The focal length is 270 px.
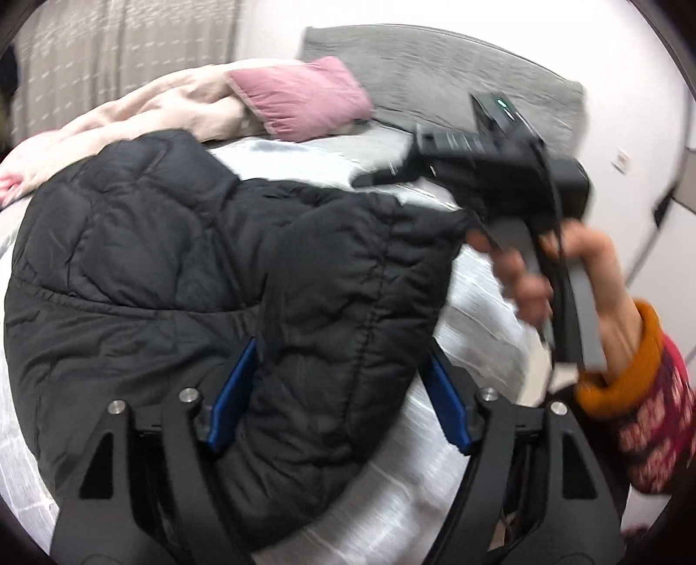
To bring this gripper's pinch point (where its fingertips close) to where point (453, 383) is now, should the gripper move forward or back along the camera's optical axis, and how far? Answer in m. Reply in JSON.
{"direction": "back", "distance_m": 0.048}

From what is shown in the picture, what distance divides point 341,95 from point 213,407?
1004mm

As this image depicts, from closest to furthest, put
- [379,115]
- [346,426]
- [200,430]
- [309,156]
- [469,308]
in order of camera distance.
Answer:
1. [200,430]
2. [346,426]
3. [469,308]
4. [309,156]
5. [379,115]

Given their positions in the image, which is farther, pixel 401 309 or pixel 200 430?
pixel 401 309

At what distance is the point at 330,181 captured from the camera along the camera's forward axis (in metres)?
0.54

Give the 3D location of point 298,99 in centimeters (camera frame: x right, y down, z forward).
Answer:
(-12.3, -57.0, 70.2)

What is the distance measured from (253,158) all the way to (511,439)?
683 mm

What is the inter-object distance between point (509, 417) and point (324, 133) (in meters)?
0.88

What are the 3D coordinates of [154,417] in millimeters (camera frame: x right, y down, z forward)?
(-58, 44, 61)

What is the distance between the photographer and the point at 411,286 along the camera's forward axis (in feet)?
0.30

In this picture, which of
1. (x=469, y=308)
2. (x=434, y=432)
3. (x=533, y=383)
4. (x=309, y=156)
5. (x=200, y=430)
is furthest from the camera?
(x=309, y=156)

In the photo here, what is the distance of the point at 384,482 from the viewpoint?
13.8 centimetres

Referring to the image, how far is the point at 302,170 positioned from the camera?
562 mm

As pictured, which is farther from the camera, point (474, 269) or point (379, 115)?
point (379, 115)

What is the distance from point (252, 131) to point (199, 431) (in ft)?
2.77

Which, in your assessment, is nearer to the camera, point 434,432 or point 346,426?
point 346,426

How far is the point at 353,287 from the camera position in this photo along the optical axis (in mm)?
91

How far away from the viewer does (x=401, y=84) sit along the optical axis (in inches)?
40.18

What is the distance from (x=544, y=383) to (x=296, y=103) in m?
0.91

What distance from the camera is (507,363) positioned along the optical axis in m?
0.26

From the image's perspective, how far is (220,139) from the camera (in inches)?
25.32

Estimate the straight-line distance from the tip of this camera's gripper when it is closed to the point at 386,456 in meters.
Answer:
0.10

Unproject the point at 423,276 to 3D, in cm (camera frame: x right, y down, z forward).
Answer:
(3.1, -0.1, 9.2)

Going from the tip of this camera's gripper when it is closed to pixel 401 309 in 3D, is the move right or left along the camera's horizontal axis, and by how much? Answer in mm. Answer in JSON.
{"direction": "right", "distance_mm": 22}

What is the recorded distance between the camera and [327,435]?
0.267ft

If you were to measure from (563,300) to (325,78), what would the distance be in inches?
40.40

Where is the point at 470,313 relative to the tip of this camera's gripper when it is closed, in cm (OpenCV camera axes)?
(17.2, 0.9, 18.4)
